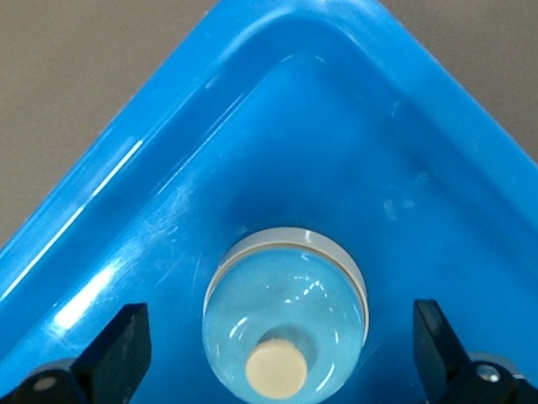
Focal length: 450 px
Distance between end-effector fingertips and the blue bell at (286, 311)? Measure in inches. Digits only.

1.4

